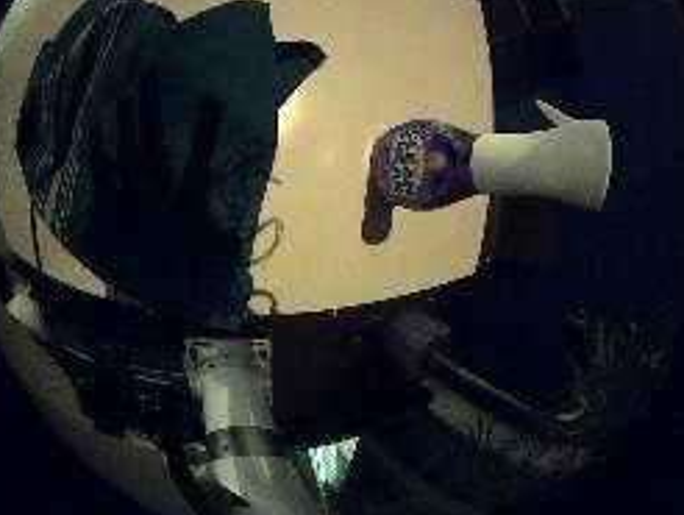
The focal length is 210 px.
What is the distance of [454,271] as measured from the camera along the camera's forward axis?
0.426 m

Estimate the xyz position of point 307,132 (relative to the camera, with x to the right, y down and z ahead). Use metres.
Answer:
(-0.041, -0.139, 0.204)

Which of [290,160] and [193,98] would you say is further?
[290,160]

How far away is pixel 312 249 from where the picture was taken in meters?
0.260

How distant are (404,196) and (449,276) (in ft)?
0.923

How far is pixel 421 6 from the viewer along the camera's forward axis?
18.2cm

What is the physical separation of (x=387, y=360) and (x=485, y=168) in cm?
177.3

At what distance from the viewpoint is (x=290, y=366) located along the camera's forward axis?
5.396 ft

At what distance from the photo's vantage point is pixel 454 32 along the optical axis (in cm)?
23.3

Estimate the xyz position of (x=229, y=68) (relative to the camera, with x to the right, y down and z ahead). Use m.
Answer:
(-0.108, -0.160, 0.119)

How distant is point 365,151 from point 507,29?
134.4cm

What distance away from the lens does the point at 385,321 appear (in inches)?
66.16

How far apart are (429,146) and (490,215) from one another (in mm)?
1249

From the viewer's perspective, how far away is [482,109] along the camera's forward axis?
0.335m

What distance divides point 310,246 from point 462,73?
0.464m

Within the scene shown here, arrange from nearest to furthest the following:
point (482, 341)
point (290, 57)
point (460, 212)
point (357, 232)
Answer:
point (290, 57) < point (357, 232) < point (460, 212) < point (482, 341)

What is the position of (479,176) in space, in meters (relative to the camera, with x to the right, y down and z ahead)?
(0.110, -0.055, 0.136)

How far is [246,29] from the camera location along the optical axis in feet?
0.328

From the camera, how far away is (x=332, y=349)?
174.4cm

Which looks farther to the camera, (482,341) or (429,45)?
(482,341)

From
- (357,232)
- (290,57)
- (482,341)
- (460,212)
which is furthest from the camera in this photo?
(482,341)

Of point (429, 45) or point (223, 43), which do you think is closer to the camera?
point (223, 43)

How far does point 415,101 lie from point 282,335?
1.609 meters
